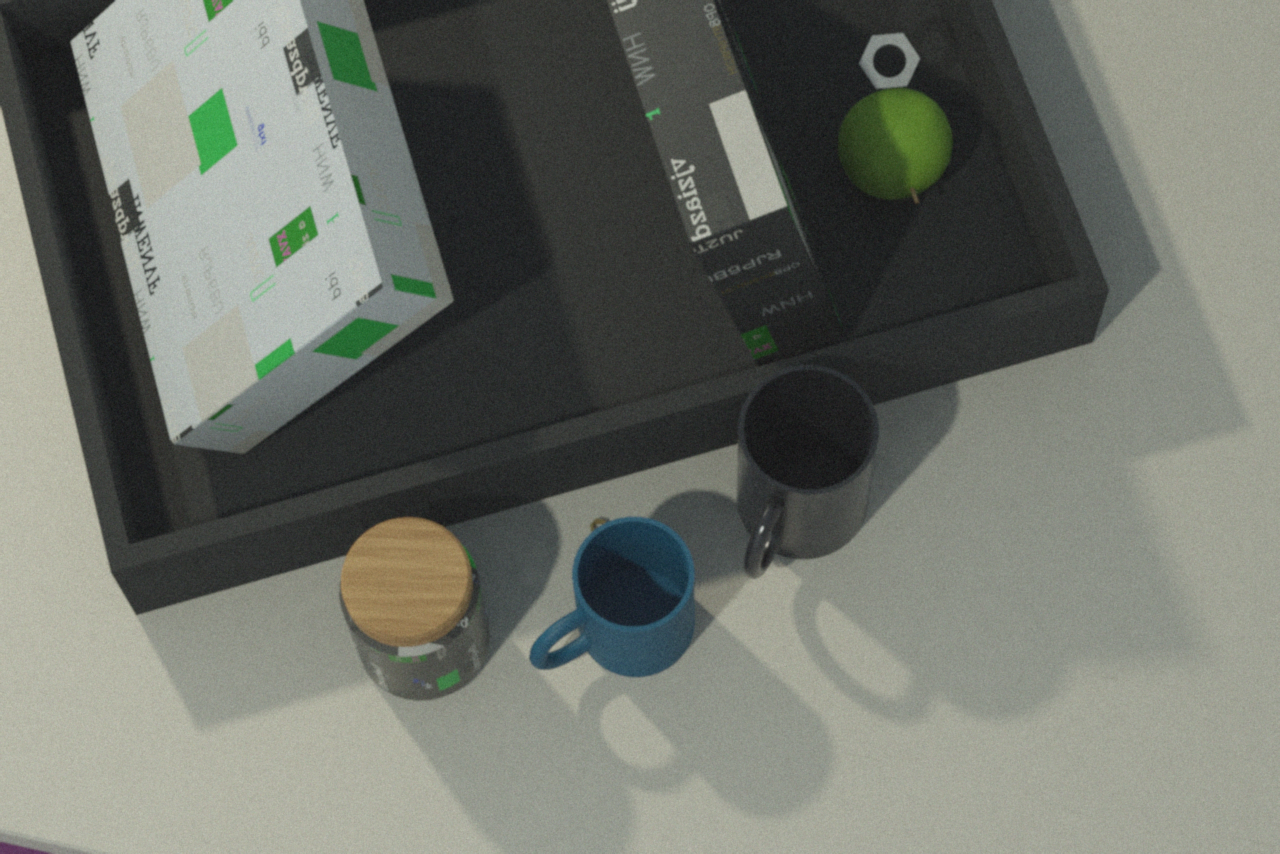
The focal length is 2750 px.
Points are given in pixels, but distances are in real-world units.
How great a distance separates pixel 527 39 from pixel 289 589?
0.40 metres

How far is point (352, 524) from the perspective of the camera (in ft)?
5.24

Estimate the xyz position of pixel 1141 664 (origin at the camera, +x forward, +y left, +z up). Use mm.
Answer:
(1601, -292, -138)

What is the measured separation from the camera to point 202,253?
63.79 inches

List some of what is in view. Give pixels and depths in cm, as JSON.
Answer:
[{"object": "mug", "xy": [804, 450], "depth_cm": 165.3}, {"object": "jar", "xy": [414, 609], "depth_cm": 150.8}]

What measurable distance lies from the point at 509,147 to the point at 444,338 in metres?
0.14

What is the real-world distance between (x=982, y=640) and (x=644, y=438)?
23.0 centimetres

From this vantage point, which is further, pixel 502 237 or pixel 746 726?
pixel 502 237

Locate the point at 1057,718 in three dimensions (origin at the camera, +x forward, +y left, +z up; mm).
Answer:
(1589, -241, -168)

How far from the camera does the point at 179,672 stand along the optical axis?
161.1cm

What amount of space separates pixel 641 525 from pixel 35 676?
1.216 ft

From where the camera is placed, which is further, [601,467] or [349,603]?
[601,467]

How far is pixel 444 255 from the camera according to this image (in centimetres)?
171.0

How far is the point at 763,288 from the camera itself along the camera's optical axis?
61.89 inches

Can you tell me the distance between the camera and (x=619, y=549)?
5.220 ft

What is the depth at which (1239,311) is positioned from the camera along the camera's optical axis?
5.534ft

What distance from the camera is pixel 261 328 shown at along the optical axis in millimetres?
1578
